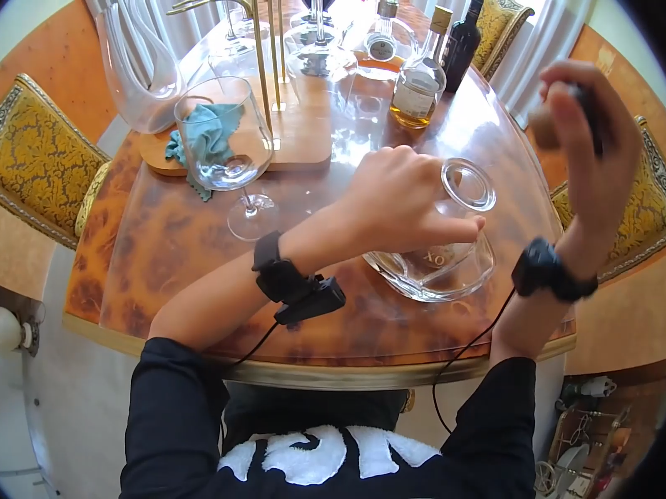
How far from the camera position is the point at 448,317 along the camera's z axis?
13.08 inches

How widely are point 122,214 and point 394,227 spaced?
0.454 metres

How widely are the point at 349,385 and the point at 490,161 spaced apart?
53.5cm

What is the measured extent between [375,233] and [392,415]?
486mm

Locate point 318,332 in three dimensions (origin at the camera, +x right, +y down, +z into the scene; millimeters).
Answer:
(-18, 106, 315)

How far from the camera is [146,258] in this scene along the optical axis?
32.5 centimetres

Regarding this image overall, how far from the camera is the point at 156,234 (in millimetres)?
339

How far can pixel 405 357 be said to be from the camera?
312 millimetres

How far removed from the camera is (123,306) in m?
0.289

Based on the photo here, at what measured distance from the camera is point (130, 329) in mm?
280

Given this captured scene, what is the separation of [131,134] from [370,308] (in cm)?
63.5

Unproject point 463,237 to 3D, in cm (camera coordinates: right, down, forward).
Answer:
(10.6, -0.9, 18.9)

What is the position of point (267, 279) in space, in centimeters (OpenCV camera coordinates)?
(-5.4, 2.5, 20.7)

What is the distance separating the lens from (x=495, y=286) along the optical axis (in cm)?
35.5

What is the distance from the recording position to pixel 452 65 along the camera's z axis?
478 millimetres

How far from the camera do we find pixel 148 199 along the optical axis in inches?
14.21
